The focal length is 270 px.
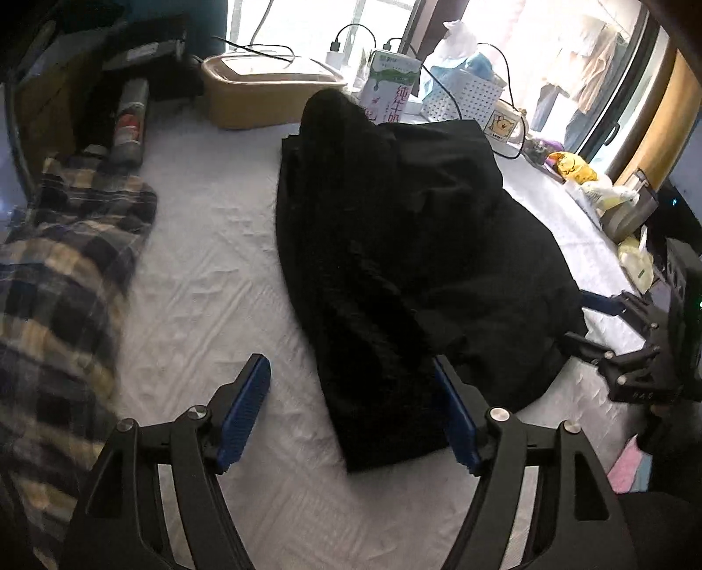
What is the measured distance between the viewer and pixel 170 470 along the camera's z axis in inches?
3.15

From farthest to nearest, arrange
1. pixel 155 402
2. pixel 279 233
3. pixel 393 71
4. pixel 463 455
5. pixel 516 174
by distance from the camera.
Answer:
pixel 516 174 → pixel 393 71 → pixel 279 233 → pixel 155 402 → pixel 463 455

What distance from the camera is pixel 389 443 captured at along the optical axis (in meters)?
0.104

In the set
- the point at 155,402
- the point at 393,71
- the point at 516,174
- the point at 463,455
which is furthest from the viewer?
the point at 516,174

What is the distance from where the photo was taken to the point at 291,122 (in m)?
0.258

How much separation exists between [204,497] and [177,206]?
0.181 meters

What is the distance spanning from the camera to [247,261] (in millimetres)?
149

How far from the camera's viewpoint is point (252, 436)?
0.101 meters

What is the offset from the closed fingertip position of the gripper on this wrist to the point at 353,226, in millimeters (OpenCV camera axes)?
(3, -70, 16)

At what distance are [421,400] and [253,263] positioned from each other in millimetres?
115

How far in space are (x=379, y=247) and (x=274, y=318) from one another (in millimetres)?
69

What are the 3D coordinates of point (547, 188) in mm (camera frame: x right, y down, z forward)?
(353, -178, 353)

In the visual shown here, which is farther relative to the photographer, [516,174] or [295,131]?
[516,174]

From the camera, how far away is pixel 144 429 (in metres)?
0.061

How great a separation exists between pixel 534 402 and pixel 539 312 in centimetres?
6.4

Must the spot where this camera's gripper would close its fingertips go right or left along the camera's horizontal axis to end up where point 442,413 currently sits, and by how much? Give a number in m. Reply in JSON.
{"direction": "right", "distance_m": 0.037}

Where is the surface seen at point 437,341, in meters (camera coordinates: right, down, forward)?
(0.045, 0.026, 0.130)

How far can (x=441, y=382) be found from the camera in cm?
9.7

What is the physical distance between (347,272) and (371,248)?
2.1cm

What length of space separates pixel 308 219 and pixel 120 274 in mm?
113

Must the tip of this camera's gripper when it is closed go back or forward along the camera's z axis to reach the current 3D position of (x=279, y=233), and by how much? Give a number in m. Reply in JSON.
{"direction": "forward", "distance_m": 0.031}

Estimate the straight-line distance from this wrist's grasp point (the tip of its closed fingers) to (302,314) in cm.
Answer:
3.3

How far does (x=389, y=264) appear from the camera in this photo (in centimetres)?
14.9

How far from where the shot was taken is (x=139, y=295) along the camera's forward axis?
4.65 inches

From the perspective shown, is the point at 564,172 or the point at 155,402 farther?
the point at 564,172

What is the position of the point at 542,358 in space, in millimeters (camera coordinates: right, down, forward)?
(131, 47, 142)
